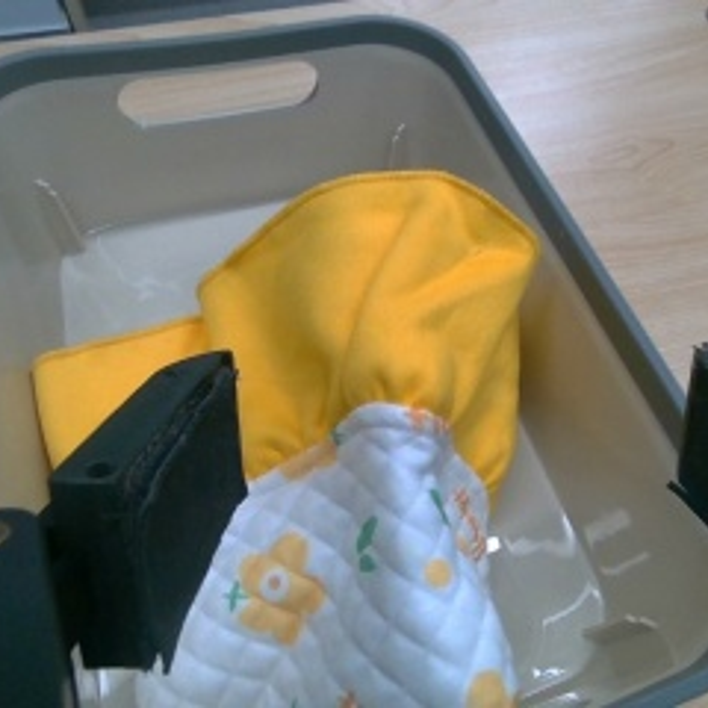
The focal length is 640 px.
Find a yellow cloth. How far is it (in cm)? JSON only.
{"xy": [358, 305], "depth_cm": 17.8}
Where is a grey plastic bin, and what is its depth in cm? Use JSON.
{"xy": [92, 202], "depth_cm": 28.5}
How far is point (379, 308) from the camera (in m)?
0.172
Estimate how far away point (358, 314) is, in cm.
17.7
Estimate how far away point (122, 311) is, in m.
0.279
